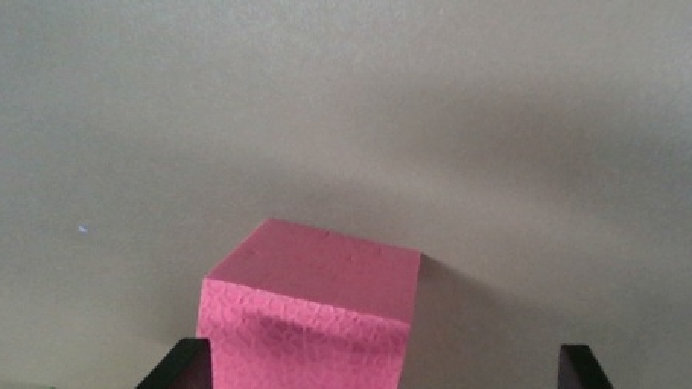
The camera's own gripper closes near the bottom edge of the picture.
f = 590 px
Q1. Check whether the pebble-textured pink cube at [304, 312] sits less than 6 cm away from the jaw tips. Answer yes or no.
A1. Yes.

